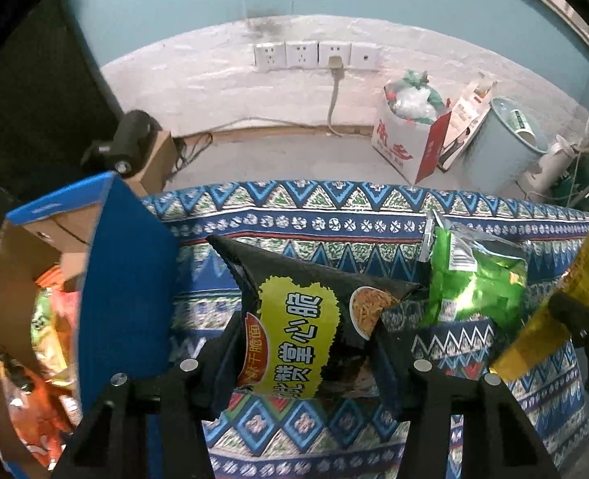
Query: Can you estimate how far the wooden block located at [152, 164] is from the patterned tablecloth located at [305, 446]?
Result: 0.802m
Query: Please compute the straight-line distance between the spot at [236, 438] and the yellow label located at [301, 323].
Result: 0.136m
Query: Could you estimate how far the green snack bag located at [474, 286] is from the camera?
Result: 0.150m
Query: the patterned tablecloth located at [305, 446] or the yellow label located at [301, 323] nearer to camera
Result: the yellow label
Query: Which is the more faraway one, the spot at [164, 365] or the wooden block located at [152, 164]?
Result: the wooden block located at [152, 164]
